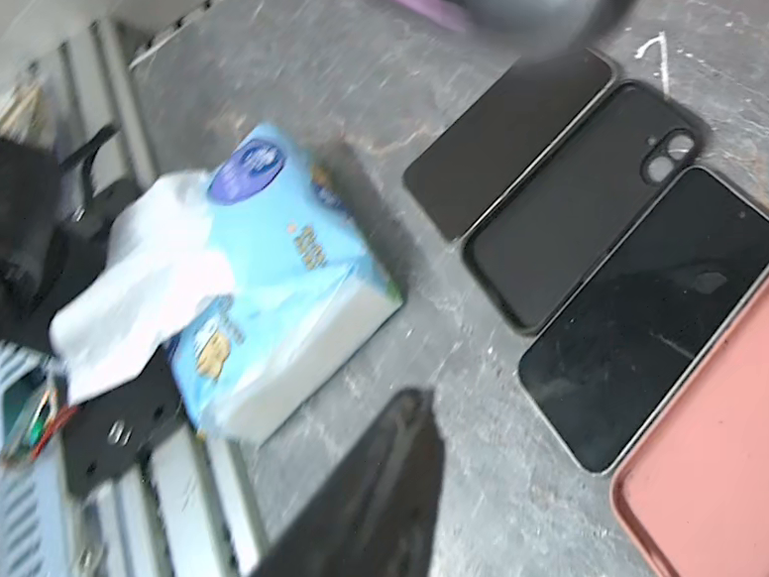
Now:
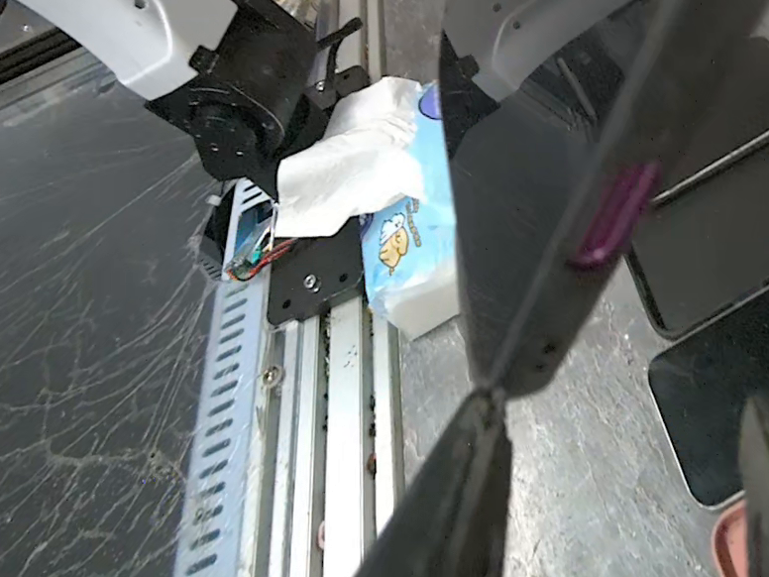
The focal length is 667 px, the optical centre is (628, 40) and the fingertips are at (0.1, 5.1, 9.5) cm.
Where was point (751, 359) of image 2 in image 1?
[610, 323]
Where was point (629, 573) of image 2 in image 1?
[542, 570]
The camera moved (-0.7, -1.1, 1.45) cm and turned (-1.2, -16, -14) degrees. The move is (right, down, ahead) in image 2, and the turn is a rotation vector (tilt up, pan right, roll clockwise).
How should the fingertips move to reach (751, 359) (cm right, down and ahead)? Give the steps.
Same point in image 1: (610, 323)
Lens distortion: small, but non-square pixels can throw off triangulation
Estimated depth ≈ 33.6 cm
Right of the camera ≈ 6.2 cm
Down from the camera ≈ 15.0 cm
Offset = (right, down, depth) - fingertips = (6.2, 15.0, 33.6) - (0.1, 5.1, 9.5) = (6.1, 9.9, 24.1) cm
Between the fingers? no
